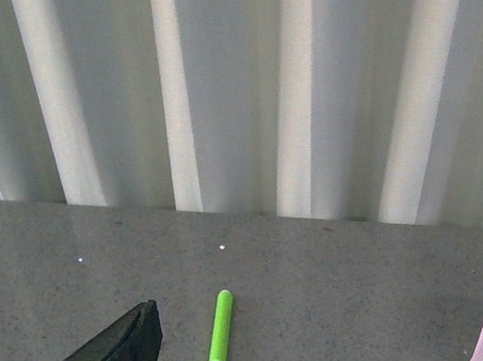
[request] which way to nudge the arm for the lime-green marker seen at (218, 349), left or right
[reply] Left.
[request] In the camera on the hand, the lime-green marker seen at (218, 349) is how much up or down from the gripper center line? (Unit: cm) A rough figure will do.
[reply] Down: 26 centimetres.
